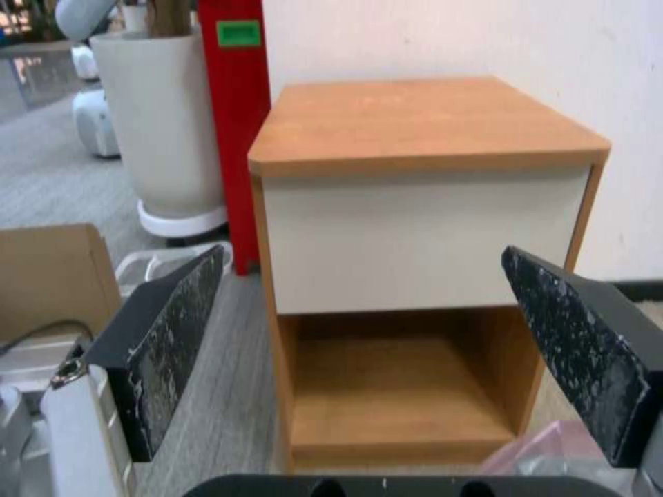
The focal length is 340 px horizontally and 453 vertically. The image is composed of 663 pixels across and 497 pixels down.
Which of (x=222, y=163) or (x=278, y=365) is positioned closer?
(x=278, y=365)

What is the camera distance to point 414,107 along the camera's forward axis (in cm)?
46.3

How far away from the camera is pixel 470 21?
2.016 feet

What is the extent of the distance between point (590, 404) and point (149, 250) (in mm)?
1153

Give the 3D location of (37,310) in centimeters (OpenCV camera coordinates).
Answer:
(-69.8, 10.4, 79.1)

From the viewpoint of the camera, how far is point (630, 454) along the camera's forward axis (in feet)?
0.24

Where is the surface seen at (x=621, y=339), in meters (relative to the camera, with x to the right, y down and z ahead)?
(0.063, 0.014, 0.073)

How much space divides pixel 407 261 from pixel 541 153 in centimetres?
16.1

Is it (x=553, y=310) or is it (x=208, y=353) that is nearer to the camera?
(x=553, y=310)

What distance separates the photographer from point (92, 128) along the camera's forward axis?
65.67 inches

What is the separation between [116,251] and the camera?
112.7cm

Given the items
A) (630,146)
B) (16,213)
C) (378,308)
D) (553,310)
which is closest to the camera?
(553,310)

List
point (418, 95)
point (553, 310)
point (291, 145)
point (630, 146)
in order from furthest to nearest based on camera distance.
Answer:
1. point (630, 146)
2. point (418, 95)
3. point (291, 145)
4. point (553, 310)

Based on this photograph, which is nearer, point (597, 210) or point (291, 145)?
point (291, 145)

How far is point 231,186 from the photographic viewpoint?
2.924 ft

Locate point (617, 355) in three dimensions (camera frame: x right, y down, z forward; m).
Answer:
(0.063, 0.017, 0.073)

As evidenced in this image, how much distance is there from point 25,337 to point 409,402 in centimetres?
86.9

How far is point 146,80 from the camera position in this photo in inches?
33.72

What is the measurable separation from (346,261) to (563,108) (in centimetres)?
57.8

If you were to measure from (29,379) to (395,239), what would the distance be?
0.77 meters

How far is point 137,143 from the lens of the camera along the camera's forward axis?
0.93m

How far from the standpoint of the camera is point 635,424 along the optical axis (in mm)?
70

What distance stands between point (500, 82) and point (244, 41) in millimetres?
539
